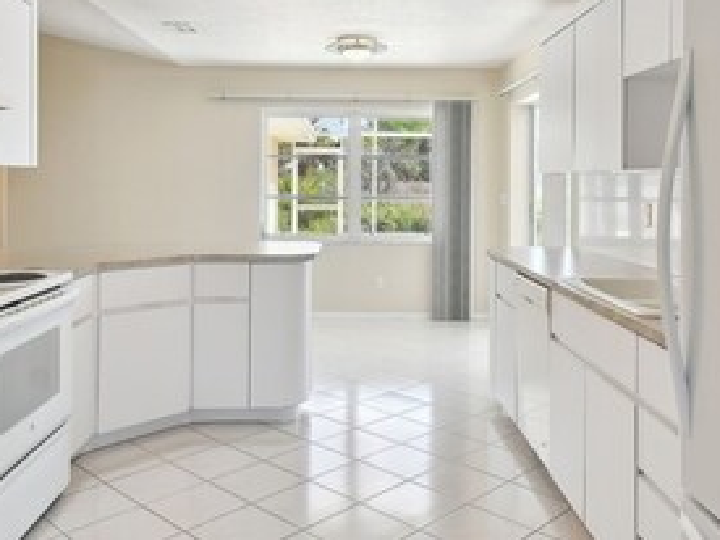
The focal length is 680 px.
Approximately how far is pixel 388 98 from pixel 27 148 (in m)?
3.91

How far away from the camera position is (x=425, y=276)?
6821 mm

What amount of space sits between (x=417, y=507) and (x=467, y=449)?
694 mm

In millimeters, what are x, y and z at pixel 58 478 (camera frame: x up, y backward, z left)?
(-791, -2711, 1164)

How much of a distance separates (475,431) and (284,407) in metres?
1.01

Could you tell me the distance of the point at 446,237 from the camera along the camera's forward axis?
658 centimetres

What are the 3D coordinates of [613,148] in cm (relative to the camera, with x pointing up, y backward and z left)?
(53, -289, -109)

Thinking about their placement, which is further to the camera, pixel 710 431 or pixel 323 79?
pixel 323 79

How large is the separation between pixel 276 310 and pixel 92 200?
11.4 feet

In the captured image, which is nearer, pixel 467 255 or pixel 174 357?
pixel 174 357

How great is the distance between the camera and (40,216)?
20.5 ft

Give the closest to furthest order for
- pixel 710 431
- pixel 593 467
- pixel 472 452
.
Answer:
pixel 710 431
pixel 593 467
pixel 472 452

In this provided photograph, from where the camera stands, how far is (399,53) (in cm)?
571

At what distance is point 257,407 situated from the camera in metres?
3.68

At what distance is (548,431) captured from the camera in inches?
110

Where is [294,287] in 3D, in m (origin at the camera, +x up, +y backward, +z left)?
(-0.08, -3.60, 0.35)

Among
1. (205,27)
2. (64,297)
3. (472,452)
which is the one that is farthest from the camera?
(205,27)

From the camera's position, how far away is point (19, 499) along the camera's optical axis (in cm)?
238

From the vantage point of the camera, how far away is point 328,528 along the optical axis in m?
2.59

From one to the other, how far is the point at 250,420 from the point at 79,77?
13.1 feet

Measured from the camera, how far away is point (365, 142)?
6.74m

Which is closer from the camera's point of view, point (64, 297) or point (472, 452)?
point (64, 297)

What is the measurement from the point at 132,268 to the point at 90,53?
371cm
